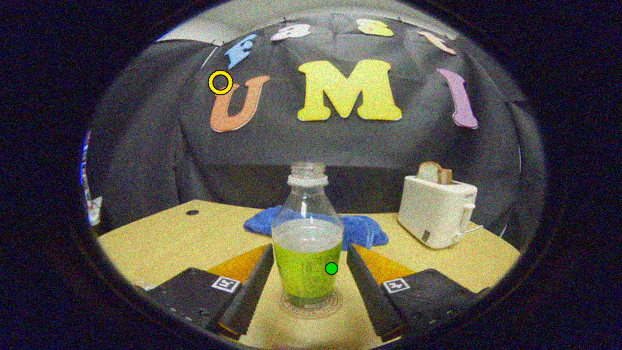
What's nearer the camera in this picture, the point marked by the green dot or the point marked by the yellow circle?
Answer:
The point marked by the green dot.
